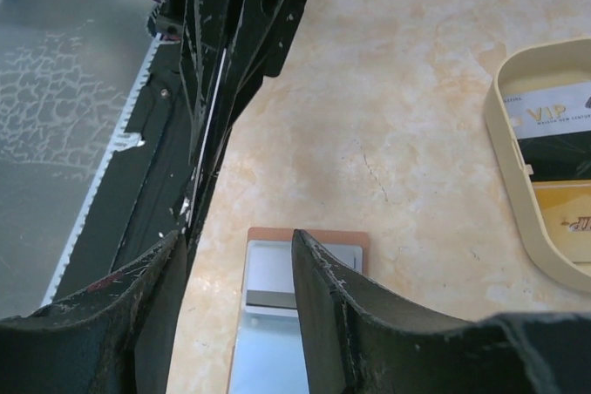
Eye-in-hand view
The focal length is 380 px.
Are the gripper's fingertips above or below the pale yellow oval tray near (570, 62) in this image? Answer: The gripper's fingertips appear below the pale yellow oval tray near (570, 62) in the image.
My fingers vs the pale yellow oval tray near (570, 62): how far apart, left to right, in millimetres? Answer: From here, 267 millimetres right.
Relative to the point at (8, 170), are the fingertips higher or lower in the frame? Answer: In the frame, the fingertips appear lower than the point at (8, 170).
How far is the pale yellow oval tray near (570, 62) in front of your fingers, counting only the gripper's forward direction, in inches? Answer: 8 inches.
